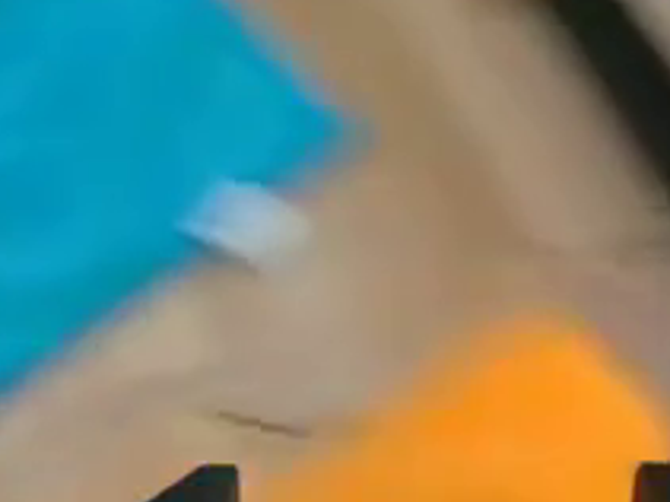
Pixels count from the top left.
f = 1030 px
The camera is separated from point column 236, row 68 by 34.2 centimeters.
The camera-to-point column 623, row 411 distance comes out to 18.7 centimeters.
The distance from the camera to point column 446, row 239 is 31.0 centimeters.
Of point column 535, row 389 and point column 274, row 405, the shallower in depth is point column 535, row 389.
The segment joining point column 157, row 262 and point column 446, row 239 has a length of 8.9 centimeters.
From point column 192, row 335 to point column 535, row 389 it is 14.5 centimeters.
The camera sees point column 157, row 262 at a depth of 32.0 centimeters.
